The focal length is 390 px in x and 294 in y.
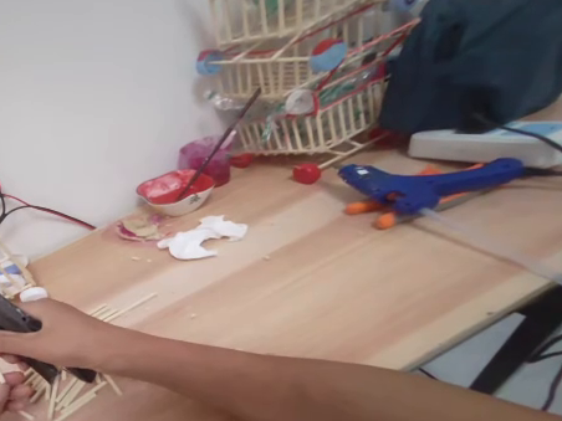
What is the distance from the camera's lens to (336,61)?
0.47 m

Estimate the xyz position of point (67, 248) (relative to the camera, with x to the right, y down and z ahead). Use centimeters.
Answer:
(-26.5, 5.7, 49.2)

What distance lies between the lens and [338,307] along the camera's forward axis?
0.38m

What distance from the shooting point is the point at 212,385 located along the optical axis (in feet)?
0.81

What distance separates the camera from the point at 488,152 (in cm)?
53.9

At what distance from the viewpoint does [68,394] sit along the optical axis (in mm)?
278

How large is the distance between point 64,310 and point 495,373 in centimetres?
73.3

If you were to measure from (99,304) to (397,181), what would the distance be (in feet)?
1.08

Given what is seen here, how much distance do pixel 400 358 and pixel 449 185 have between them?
0.23 metres

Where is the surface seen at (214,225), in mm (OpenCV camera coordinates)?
(-67, 19, 486)

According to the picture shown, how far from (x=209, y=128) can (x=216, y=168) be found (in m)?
0.07

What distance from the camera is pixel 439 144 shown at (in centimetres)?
57.4

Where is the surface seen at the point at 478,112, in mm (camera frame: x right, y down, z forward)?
(165, -115, 550)

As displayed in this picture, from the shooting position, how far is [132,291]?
402 millimetres

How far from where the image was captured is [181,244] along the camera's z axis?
45.6 centimetres

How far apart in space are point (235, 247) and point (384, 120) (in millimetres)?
259

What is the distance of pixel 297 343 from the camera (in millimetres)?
341

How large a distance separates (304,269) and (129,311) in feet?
0.58
